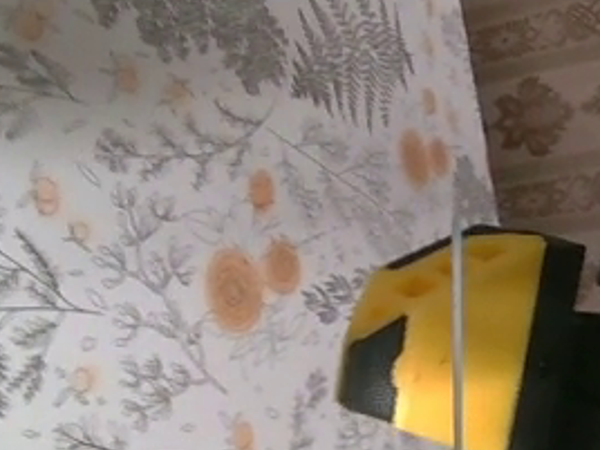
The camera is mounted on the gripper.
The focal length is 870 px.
between point (428, 32) and point (171, 193) which is further from camera
=> point (428, 32)
Kindly provide the distance between point (522, 379) and point (110, 401). In inches, please. A rough figure will do.
=> ~7 inches
Range to point (110, 401)? In inches, please. A rough figure will do.
=> ~13 inches
Could you estimate how far point (249, 345) is from the camera? In inches, please. A rough figure will do.
=> ~16 inches
Could you estimate how much farther point (240, 269) is from the camera than point (522, 379)? In inches, please. A rough figure will do.
=> ~8 inches
Work out how far point (48, 245) is from the camera's viewpoint. In inches, please. A rough figure will do.
=> ~13 inches
